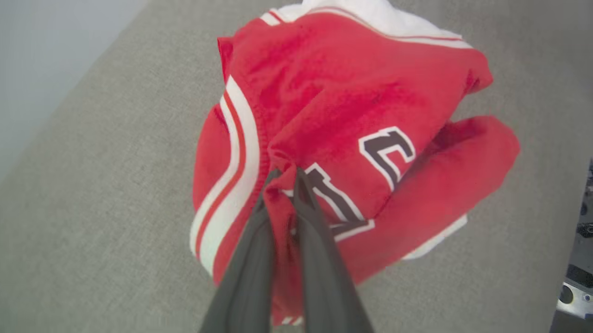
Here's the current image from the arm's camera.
(1) What depth does the camera see pixel (332, 68) at?
Solution: 0.128m.
(2) what depth is the garment located at (351, 92) at
Solution: 0.114m.
(3) How far off is pixel (243, 177) from whoever took this picture?
Solution: 0.119m.
